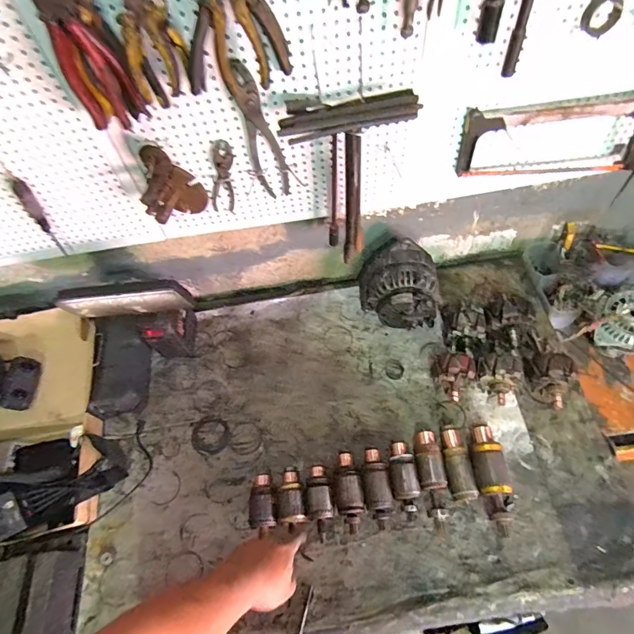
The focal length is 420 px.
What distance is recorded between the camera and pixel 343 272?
1092 mm

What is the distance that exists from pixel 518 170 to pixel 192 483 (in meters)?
0.90

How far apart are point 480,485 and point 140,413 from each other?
28.40 inches

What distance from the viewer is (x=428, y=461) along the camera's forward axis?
0.79m

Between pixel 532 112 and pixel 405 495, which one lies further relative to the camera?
pixel 405 495

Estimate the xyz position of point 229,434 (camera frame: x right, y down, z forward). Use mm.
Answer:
(-185, 250, 887)

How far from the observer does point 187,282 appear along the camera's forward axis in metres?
1.03

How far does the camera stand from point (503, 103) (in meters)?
0.67

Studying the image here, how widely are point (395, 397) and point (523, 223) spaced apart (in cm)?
54.6

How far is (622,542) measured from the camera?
72.8 cm

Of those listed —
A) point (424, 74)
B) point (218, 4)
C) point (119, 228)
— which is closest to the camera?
point (218, 4)

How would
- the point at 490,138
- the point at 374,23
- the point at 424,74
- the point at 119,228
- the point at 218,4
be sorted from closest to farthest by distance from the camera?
the point at 218,4, the point at 374,23, the point at 424,74, the point at 490,138, the point at 119,228

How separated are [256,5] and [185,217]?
397mm

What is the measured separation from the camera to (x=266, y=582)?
566 millimetres

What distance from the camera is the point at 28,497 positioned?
755 mm

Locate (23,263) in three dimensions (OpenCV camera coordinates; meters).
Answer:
(-0.604, -0.110, 0.872)

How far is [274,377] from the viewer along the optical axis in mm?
937

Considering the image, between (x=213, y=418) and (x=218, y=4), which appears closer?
(x=218, y=4)

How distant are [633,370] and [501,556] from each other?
0.56m

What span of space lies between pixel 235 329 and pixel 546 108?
2.478 feet

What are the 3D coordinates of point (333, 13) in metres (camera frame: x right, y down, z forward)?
(0.021, -0.388, 0.540)

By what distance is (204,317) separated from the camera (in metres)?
1.04

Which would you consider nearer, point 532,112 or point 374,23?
point 374,23
